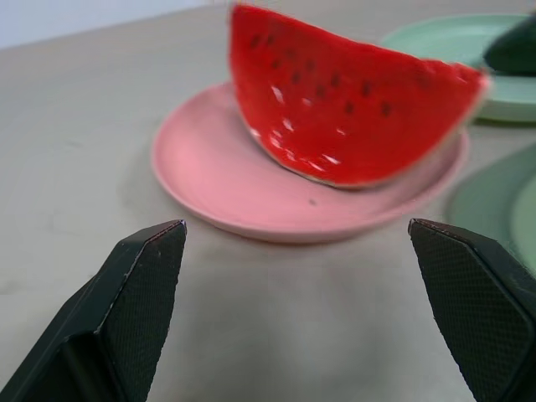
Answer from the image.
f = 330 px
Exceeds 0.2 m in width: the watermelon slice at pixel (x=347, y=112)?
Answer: No.
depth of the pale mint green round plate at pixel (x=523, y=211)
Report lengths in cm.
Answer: 16.7 cm.
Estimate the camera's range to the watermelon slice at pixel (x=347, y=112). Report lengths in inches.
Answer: 7.6 in.
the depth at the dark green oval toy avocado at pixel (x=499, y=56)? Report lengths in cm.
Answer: 27.2 cm.
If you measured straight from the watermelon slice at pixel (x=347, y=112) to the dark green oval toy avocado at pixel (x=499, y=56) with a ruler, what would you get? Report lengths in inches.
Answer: 7.2 in.
